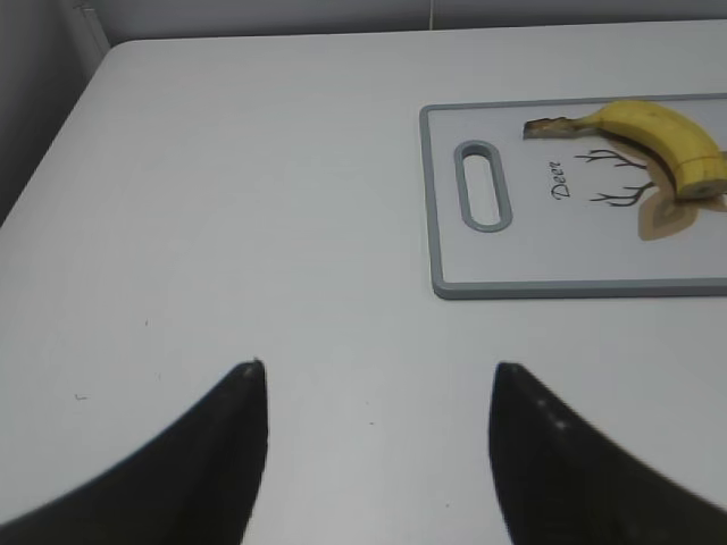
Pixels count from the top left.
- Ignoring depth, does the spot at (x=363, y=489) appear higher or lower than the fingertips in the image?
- lower
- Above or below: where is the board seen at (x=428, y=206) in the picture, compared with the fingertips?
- above
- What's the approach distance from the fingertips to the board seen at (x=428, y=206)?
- 34.6 centimetres
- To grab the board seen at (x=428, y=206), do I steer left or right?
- right
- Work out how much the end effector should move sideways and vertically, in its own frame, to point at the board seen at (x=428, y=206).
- 4.7 centimetres to the right; 5.1 centimetres down
